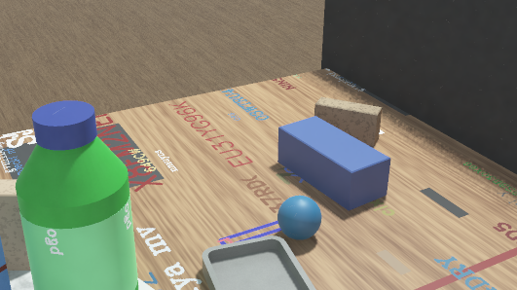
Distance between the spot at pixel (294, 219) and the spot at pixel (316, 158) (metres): 0.076
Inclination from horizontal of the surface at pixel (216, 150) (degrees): 0
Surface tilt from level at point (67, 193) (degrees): 58
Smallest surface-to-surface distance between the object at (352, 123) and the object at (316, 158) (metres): 0.026
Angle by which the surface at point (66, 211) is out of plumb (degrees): 2
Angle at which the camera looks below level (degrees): 28
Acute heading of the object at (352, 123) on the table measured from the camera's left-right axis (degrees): 23
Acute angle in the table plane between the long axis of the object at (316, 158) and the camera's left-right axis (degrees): 55
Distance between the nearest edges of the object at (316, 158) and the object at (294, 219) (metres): 0.033
